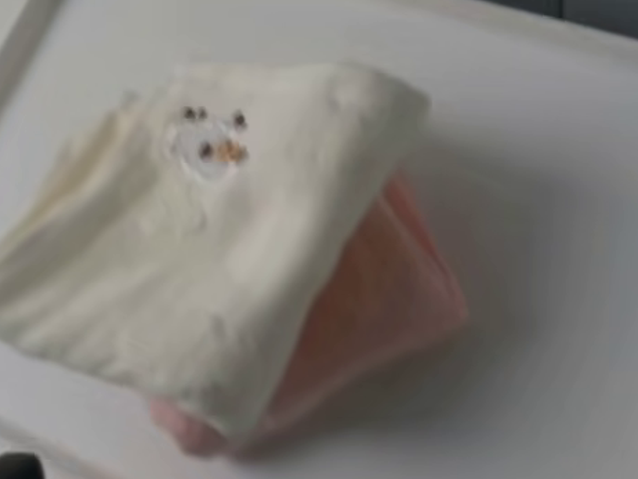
[request] Calculate the distance from the point at column 530, row 33 to the cream towel near column 207, row 220. Answer in mm. No need to be exact. Answer in a sentence.
[reply] The 3D distance between the point at column 530, row 33 and the cream towel near column 207, row 220 comes to 157 mm.
[request] Depth to the tray near column 593, row 345, please. Answer in mm. No need to be exact. Answer in a sentence.
[reply] From the look of it, the tray near column 593, row 345 is 316 mm from the camera.
[request] What is the depth value of the pink towel near column 379, row 304 in mm? No need to be exact. Answer in a sentence.
[reply] Along the camera's viewing axis, the pink towel near column 379, row 304 is 321 mm out.
[request] Camera distance of the point at column 530, row 33 in mm? No need to be exact. Answer in a sentence.
[reply] The point at column 530, row 33 has a depth from the camera of 352 mm.
[request] How distant is the tray near column 593, row 345 from the pink towel near column 379, row 304 in mm? No need to be exact. Answer in a sentence.
[reply] distance from the pink towel near column 379, row 304 to the tray near column 593, row 345 is roughly 82 mm
[request] Give me the difference in range between the point at column 213, row 43 and the cream towel near column 207, row 220, the first being farther. Answer in mm. No need to be exact. Answer in a sentence.
[reply] The range offset of the point at column 213, row 43 beyond the cream towel near column 207, row 220 is 83 mm.
[request] Under 600 mm from the camera, the point at column 409, row 472?
[reply] Yes
[request] How far is the point at column 457, row 166 from where the picture was taken in mm? No need to be exact. Answer in a sentence.
[reply] The point at column 457, row 166 is at a depth of 346 mm.
